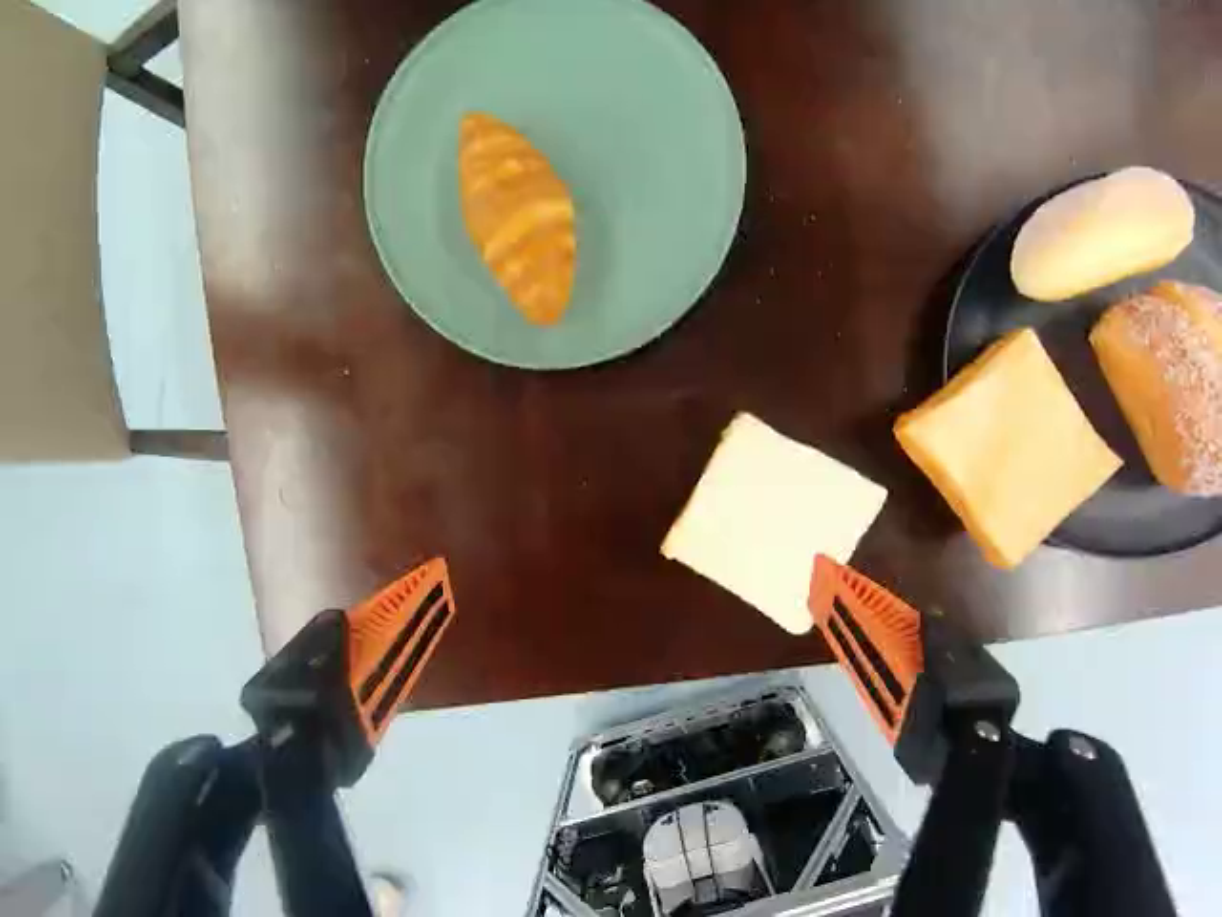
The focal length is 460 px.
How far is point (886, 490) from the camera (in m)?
0.29
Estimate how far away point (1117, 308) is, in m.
0.27
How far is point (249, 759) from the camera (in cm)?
10.2
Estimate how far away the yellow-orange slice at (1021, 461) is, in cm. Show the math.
True size ≈ 11.1 cm
Edge pixels: (955, 374), (1064, 517)
Size in pixels = √((1064 - 955)² + (517 - 374)²) = 180 px
Distance = focal length · true size / size in pixels = 460 · 11.1 / 180 = 28.4 cm
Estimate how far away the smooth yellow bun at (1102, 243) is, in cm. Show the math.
True size ≈ 5.9 cm
Edge pixels: (1082, 185), (1116, 282)
Size in pixels = √((1116 - 1082)² + (282 - 185)²) = 103 px
Distance = focal length · true size / size in pixels = 460 · 5.9 / 103 = 26.3 cm
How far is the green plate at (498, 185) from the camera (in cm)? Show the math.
True size ≈ 25.5 cm
Edge pixels: (363, 185), (745, 185)
Size in pixels = 745 - 363 = 382 px
Distance = focal length · true size / size in pixels = 460 · 25.5 / 382 = 30.7 cm
